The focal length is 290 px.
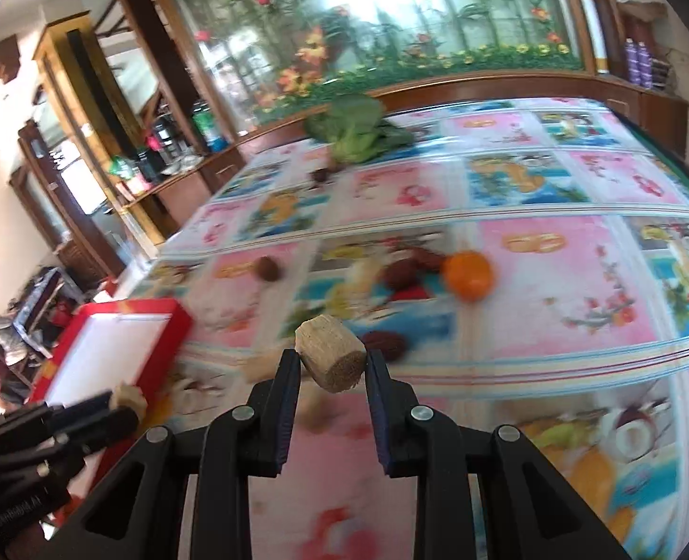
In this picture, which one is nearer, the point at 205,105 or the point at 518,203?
the point at 518,203

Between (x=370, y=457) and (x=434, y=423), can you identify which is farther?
(x=370, y=457)

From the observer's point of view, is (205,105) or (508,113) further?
(205,105)

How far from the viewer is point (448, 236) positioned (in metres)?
0.22

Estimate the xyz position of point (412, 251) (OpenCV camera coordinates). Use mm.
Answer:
(50, -20, 208)

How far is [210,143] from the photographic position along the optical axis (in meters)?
1.32

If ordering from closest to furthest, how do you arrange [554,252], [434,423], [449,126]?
[434,423], [554,252], [449,126]

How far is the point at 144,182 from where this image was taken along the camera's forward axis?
4.645ft

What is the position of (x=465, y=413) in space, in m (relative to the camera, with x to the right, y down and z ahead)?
(0.061, 0.067, 0.126)

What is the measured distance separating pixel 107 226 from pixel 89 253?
0.97 m

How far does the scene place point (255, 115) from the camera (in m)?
1.26

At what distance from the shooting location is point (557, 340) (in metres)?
0.13

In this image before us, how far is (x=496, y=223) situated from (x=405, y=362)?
0.14 m

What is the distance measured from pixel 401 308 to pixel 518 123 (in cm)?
38.1

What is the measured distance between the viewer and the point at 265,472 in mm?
61

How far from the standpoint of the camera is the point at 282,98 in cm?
116.7

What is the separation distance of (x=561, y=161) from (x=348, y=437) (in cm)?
35.3

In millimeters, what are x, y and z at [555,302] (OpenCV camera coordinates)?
(132, 13, 148)

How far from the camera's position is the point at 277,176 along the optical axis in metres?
0.49

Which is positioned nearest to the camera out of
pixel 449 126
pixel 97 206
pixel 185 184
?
pixel 449 126

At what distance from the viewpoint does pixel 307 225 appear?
0.32 metres

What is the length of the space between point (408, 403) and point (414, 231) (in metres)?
0.18

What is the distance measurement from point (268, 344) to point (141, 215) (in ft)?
6.98
